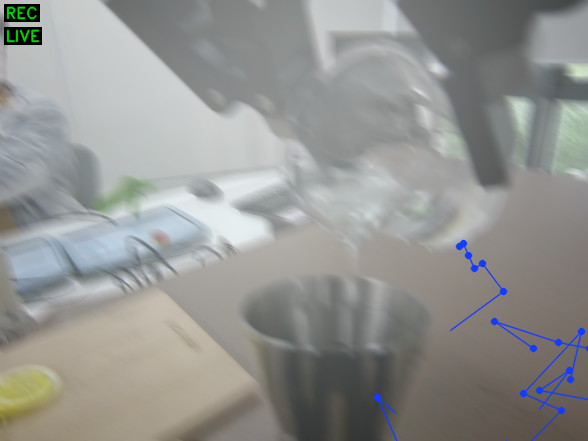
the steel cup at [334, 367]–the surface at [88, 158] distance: 167.4 cm
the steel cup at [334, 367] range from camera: 9.7 cm
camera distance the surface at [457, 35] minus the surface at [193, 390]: -31.5 cm
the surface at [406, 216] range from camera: 14.6 cm
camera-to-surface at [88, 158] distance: 156.3 cm
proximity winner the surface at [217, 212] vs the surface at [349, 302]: the surface at [349, 302]
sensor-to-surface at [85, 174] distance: 155.6 cm
